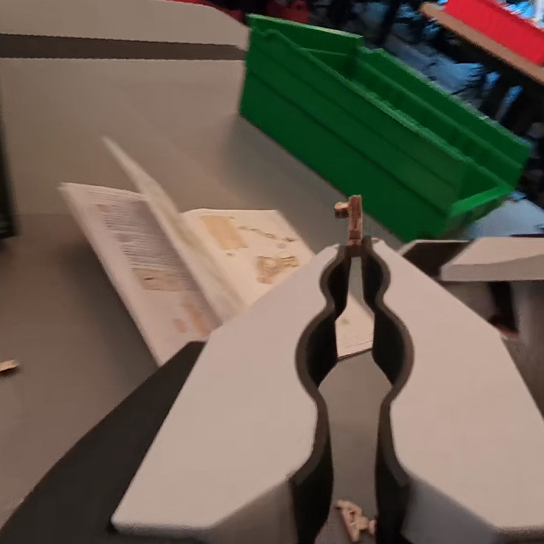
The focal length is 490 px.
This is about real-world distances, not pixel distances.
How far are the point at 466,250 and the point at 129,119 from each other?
39.3 centimetres

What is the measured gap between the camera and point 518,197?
700mm

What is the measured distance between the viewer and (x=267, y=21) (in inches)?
21.33

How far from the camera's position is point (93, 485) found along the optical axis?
7.2 centimetres

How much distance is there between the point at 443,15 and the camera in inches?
64.68

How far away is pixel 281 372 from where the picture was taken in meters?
0.088

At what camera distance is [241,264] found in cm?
36.5

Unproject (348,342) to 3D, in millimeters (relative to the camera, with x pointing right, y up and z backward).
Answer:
(56, -49, -335)

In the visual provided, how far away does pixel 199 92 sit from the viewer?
593mm

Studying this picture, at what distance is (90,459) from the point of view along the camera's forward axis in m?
0.076

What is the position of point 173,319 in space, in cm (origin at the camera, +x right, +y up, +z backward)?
(-4.8, -2.6, -27.4)

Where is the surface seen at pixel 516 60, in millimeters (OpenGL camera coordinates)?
(818, 695, -1536)

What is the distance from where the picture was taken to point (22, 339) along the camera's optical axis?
268 millimetres
